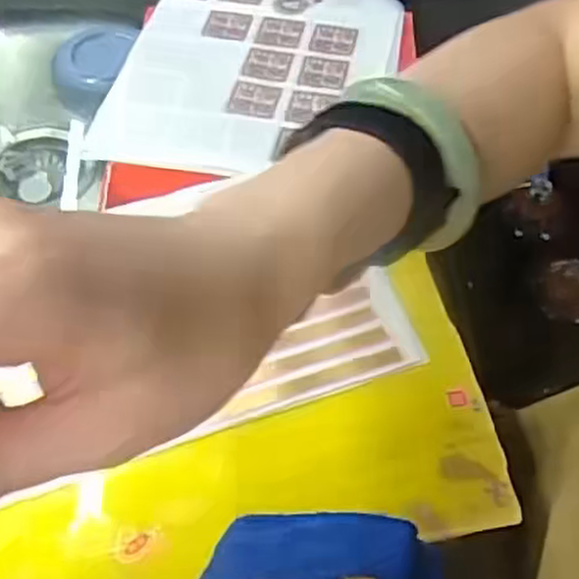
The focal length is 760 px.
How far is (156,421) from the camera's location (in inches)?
7.76

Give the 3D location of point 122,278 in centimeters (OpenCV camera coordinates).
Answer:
(-4.1, -0.3, 18.8)

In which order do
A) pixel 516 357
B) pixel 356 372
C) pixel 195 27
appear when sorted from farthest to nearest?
pixel 516 357, pixel 195 27, pixel 356 372

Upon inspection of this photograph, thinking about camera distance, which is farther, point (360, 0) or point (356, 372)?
point (360, 0)

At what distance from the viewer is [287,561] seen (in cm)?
32.7

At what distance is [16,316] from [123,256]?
1.38 inches

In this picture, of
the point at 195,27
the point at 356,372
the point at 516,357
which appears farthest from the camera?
the point at 516,357

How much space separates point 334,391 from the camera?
41.3 centimetres

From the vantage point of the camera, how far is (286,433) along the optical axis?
39.6cm

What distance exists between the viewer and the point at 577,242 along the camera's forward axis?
84.8 centimetres

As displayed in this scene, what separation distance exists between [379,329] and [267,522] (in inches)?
5.21

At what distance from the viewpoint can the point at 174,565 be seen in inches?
13.62

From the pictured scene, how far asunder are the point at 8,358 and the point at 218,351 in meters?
0.059

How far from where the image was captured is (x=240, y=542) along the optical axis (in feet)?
1.117

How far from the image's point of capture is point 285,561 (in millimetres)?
327

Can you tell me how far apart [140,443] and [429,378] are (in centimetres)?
25.2

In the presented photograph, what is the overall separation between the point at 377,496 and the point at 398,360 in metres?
0.080

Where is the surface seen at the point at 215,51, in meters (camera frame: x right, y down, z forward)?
(-0.059, -0.188, 0.608)

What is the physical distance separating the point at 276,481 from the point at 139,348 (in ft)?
0.689

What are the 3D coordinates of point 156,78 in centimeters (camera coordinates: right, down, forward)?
(-10.2, -16.1, 58.7)

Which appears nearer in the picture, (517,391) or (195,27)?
(195,27)

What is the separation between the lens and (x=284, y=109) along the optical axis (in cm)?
56.2

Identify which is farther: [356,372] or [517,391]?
[517,391]
